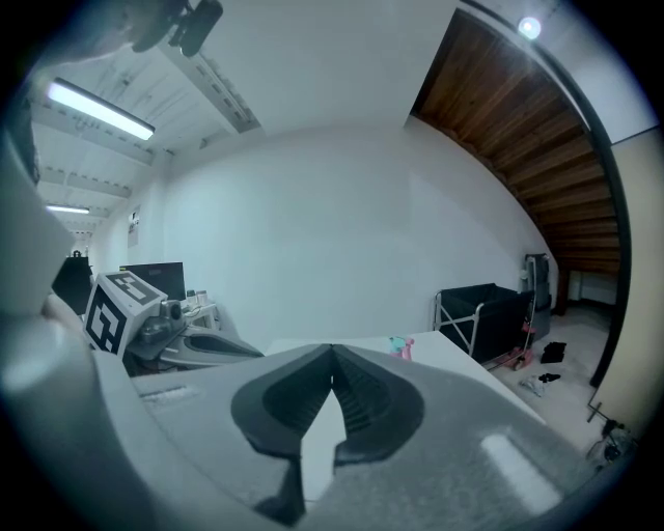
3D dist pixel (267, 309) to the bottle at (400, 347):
138 cm
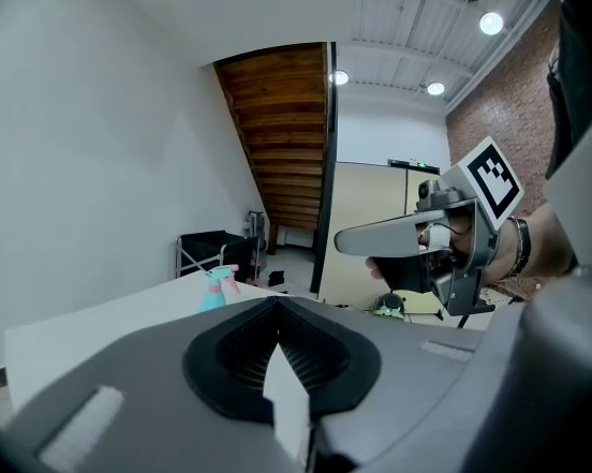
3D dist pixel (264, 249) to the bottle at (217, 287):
266 cm
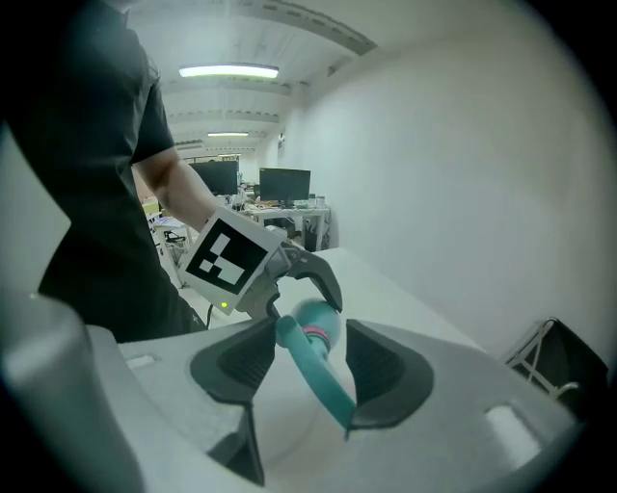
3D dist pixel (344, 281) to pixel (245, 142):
582 cm
